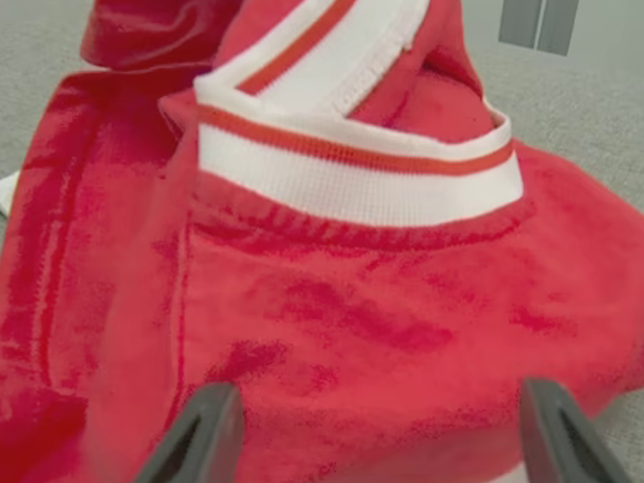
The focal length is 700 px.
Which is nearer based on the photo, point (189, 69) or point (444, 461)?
point (444, 461)

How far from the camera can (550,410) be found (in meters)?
0.094

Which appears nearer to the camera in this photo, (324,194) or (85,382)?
(324,194)

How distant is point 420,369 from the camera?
0.121 meters

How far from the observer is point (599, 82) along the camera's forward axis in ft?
1.170

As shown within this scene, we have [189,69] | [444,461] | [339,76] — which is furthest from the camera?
[189,69]

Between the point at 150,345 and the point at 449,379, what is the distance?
0.052 m

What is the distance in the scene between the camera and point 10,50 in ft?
1.234

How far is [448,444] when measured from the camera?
0.119 m

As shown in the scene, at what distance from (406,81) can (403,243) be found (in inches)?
1.63

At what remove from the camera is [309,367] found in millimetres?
115

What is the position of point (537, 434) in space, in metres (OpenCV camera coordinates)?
(0.029, 0.026, 0.092)

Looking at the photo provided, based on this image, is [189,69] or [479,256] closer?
[479,256]

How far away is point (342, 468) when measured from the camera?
4.39 inches

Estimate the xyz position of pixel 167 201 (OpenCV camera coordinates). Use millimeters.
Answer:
(-29, -7, 134)

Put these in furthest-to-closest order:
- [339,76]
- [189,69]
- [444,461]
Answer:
[189,69]
[339,76]
[444,461]

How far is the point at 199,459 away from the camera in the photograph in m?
0.085

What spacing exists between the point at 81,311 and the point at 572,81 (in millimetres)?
268

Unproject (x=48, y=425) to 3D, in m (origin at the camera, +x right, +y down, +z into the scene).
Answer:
(-0.063, 0.043, 0.160)

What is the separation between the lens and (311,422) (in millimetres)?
110

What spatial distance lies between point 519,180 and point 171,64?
112mm

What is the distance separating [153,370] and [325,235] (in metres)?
0.039

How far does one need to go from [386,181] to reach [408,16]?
0.154ft
